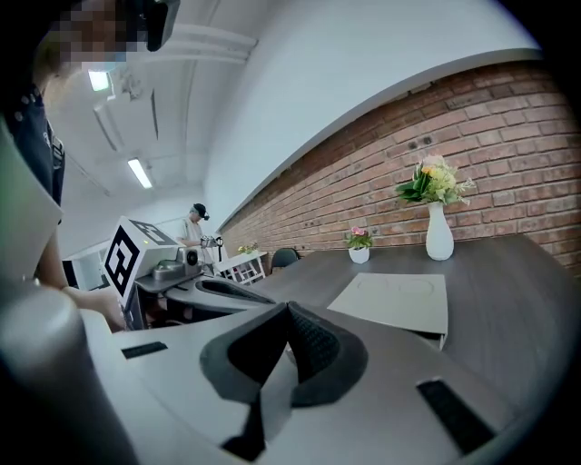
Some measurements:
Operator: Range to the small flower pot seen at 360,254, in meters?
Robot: The small flower pot seen at 360,254 sits about 0.562 meters away.
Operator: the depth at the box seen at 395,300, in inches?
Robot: It's roughly 9.1 inches from the lens.
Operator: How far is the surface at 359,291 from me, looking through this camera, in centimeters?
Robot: Somewhere near 31.0 centimeters.
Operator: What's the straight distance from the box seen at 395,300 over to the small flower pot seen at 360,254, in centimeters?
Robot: Estimated: 34.6 centimeters.
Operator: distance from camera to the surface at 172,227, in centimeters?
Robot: Close to 304.1 centimeters.
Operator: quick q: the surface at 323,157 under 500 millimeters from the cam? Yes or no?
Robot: No
